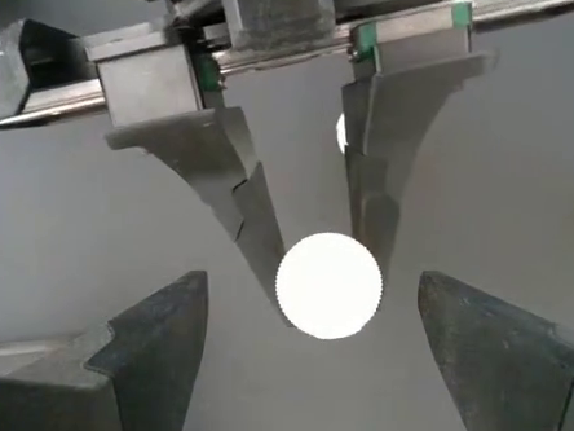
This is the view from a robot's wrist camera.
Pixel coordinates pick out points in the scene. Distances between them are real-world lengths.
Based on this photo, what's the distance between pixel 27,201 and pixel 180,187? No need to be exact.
~15 cm.
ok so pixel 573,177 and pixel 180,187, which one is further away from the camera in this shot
Pixel 180,187.
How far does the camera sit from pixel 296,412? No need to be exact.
~31 cm.
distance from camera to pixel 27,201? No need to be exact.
~37 cm.
